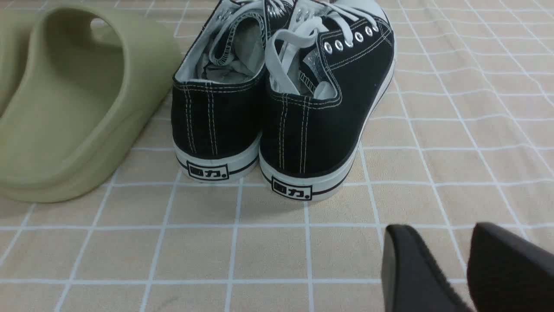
<question>What's the camera depth reading for the spot at [211, 212]?
(A) 28.6 cm
(B) 14.1 cm</question>
<answer>A</answer>
<question>What's the camera depth reading for the spot at [409, 100]?
(A) 9.3 cm
(B) 15.0 cm
(C) 38.9 cm
(D) 24.1 cm</question>
<answer>C</answer>
<question>What's the camera depth reading for the spot at [451, 186]?
(A) 136.1 cm
(B) 30.7 cm
(C) 50.5 cm
(D) 82.9 cm</question>
<answer>B</answer>
<question>What's the camera depth reading for the spot at [85, 13]?
(A) 64.1 cm
(B) 34.7 cm</question>
<answer>B</answer>
<question>What's the camera depth reading for the spot at [350, 239]?
(A) 12.4 cm
(B) 27.0 cm</question>
<answer>B</answer>
<question>What's the camera depth reading for the spot at [103, 280]?
(A) 45.8 cm
(B) 13.3 cm
(C) 85.0 cm
(D) 24.7 cm</question>
<answer>D</answer>
<question>What distance separates the spot at [149, 272] from the camera?
(A) 25.1 cm
(B) 17.7 cm</question>
<answer>A</answer>
<question>Measure the straight-line distance from the spot at [103, 280] to the spot at [211, 212].
(A) 2.6 cm
(B) 14.3 cm
(C) 8.1 cm
(D) 4.5 cm</question>
<answer>C</answer>
